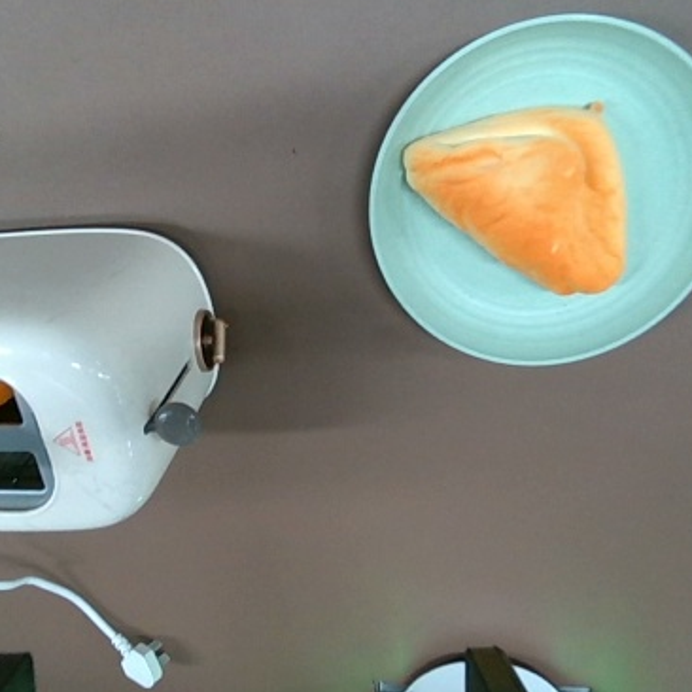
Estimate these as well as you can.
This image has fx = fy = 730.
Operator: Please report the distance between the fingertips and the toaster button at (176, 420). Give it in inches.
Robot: Looks like 9.1 in.
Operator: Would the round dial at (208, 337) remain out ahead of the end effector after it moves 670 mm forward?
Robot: No
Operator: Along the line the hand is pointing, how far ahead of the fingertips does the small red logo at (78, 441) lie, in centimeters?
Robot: 21.5 cm along the approach axis.
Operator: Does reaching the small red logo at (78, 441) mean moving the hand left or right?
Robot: Left, that's it.
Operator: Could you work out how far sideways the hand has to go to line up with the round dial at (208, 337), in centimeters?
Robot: 5.2 cm to the left, approximately.
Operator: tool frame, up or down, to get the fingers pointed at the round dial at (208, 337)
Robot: You'd move up.
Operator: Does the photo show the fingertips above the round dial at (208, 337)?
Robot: No.
